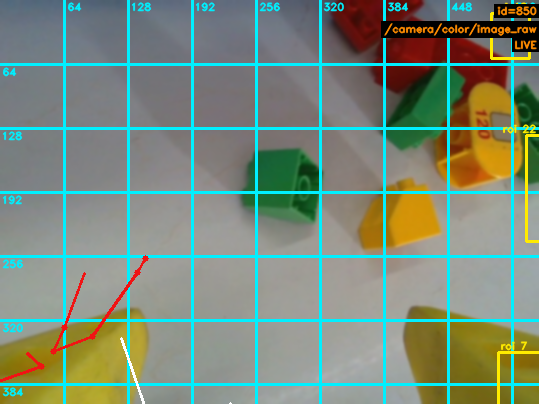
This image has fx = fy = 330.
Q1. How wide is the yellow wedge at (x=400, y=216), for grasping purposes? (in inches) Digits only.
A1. 1.7

